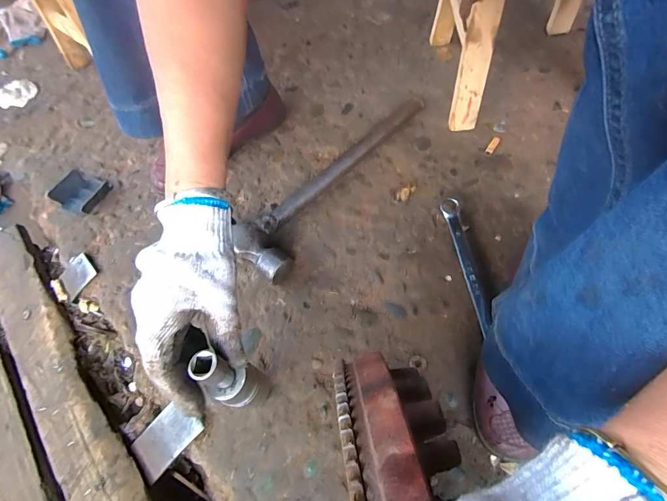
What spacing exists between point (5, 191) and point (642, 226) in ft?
3.37

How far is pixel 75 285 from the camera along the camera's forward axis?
1.637 feet

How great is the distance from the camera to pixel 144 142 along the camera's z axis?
2.097 ft

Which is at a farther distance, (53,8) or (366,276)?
(53,8)

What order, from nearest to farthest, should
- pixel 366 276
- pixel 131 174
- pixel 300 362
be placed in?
pixel 300 362
pixel 366 276
pixel 131 174

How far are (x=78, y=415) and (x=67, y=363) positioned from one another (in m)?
0.07

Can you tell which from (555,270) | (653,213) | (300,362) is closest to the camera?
(653,213)

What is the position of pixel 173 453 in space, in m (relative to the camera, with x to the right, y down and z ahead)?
(-0.157, 0.200, 0.372)

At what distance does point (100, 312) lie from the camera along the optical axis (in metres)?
0.49

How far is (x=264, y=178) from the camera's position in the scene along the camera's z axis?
1.850ft

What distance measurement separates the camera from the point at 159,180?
55.0 centimetres

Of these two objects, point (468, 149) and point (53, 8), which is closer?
point (468, 149)

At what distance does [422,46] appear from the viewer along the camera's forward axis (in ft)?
2.33

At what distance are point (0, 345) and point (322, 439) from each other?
1.422 ft

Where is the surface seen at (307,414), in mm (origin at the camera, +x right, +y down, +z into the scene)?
(-26, 167, 384)

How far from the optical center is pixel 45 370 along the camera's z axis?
44.2 centimetres

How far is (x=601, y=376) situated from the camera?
184mm

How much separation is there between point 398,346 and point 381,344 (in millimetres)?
19

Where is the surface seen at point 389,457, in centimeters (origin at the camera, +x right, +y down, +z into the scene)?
(2.5, 9.2, 16.7)

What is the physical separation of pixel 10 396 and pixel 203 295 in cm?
34.9

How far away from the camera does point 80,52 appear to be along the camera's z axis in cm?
74.1

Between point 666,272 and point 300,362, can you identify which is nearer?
point 666,272

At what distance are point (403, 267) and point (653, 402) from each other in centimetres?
32.8
